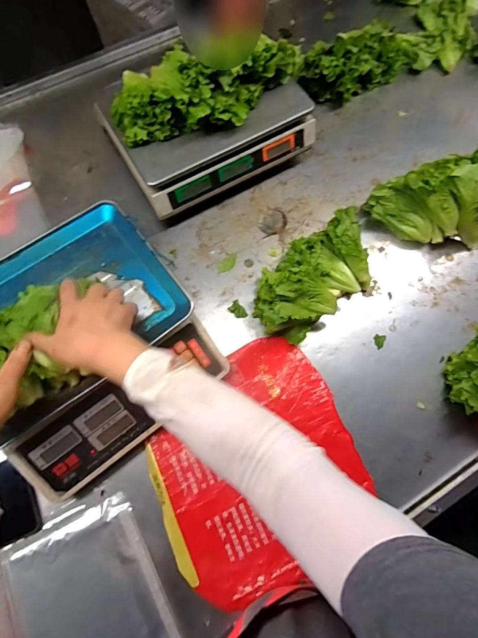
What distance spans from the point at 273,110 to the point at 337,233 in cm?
25.2

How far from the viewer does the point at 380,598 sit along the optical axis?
171mm

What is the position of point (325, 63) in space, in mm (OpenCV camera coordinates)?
(172, -505, 691)

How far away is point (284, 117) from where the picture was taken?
602mm

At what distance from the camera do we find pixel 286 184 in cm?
69.1

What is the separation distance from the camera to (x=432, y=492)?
1.669 ft

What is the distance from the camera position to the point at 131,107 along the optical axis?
52.8cm

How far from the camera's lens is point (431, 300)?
2.033 ft

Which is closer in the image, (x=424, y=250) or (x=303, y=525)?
(x=303, y=525)

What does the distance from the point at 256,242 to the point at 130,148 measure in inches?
10.53

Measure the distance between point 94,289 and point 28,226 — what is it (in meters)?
0.343

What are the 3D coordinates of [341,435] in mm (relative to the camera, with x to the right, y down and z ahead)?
(161, 186, 533)

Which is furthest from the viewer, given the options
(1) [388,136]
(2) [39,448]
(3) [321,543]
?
(1) [388,136]

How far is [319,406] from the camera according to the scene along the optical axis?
0.545 m

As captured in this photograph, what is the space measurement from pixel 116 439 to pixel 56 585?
0.744ft

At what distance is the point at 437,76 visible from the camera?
0.808 metres

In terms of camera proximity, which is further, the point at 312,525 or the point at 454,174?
the point at 454,174

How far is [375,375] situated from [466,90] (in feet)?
2.324

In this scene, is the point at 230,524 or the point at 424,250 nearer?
the point at 230,524

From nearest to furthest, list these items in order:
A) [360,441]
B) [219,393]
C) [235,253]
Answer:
[219,393], [360,441], [235,253]

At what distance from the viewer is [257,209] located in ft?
2.196

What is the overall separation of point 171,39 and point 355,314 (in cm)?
76.2

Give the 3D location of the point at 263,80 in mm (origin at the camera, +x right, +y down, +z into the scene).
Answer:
(41, -404, 590)
